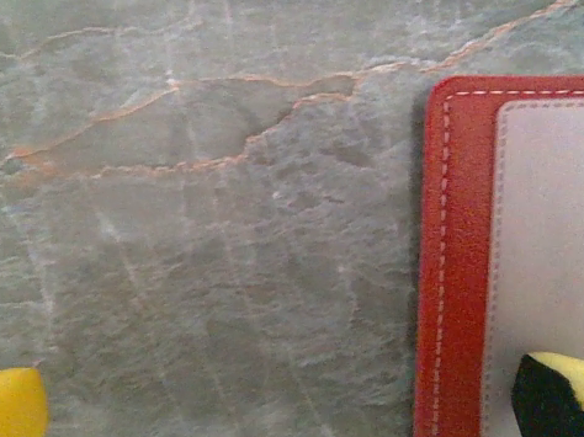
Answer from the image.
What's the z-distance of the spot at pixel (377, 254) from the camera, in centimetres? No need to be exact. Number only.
10
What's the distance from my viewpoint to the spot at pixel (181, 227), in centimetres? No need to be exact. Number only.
10
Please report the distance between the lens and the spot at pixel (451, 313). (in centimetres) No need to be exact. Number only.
10
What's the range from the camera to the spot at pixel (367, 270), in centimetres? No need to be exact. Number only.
10
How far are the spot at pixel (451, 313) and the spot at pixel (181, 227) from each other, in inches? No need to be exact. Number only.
2
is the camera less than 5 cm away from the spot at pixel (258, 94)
no
